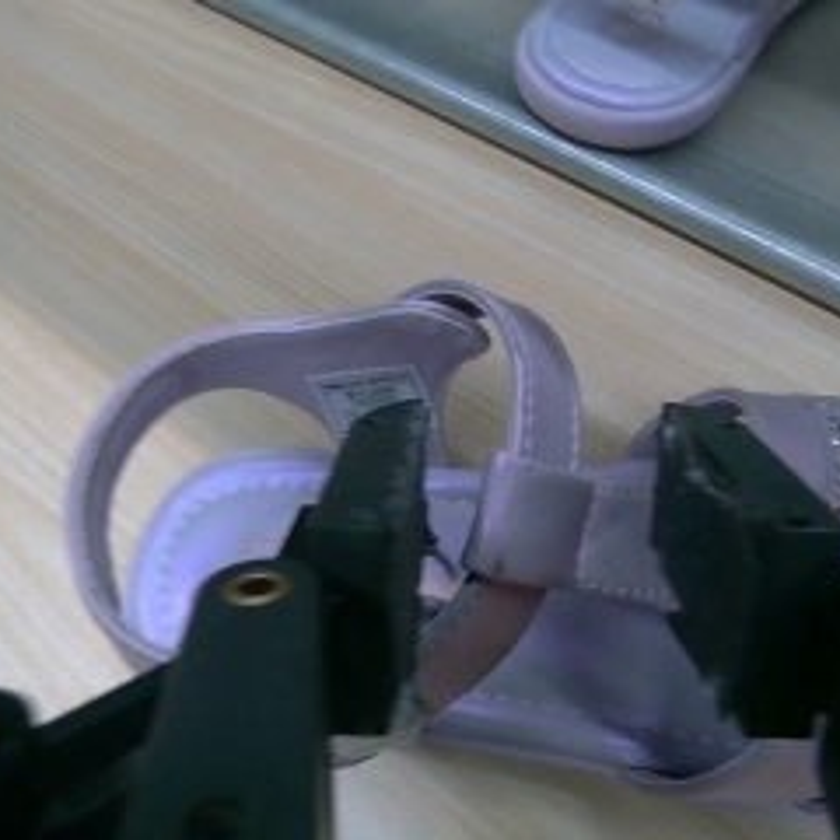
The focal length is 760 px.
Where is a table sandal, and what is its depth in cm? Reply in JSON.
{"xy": [631, 64], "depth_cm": 18.3}
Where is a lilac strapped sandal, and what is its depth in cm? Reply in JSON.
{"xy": [554, 680], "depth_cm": 13.3}
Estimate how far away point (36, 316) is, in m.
0.194
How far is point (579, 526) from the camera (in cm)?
8.5
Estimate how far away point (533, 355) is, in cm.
8.7
